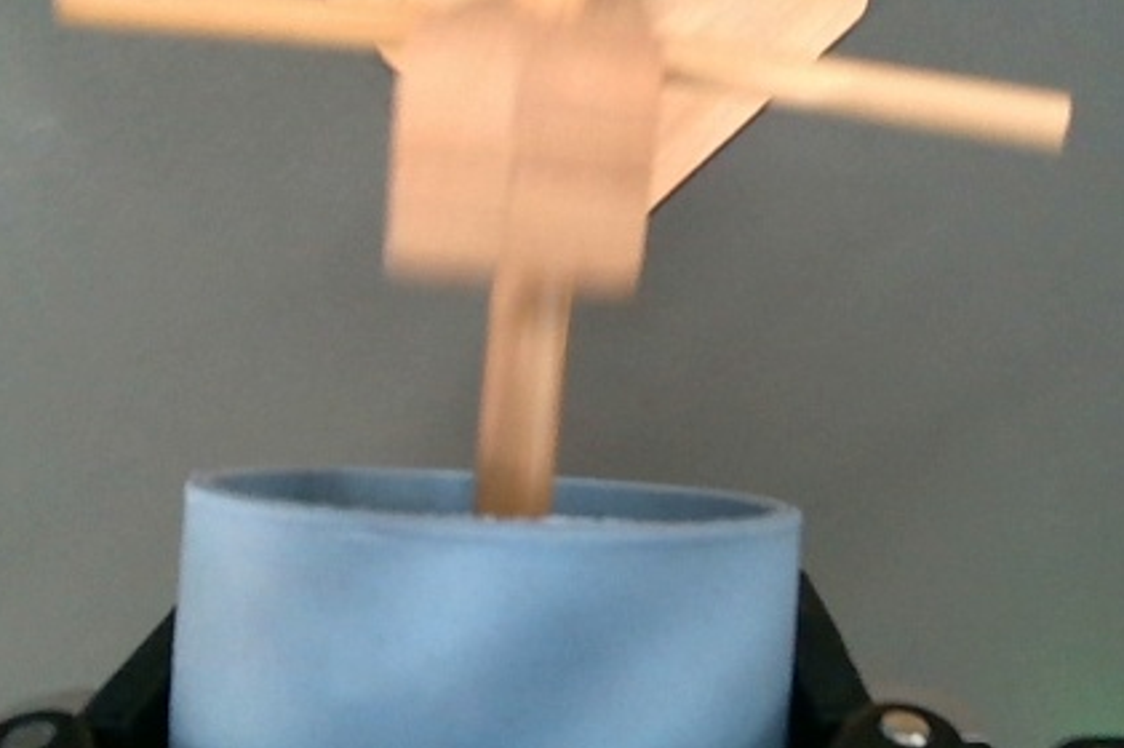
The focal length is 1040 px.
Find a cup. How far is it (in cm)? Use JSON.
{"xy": [439, 701], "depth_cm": 9.7}
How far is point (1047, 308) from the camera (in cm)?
44.8
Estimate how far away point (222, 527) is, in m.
0.11
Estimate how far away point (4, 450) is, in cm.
49.7
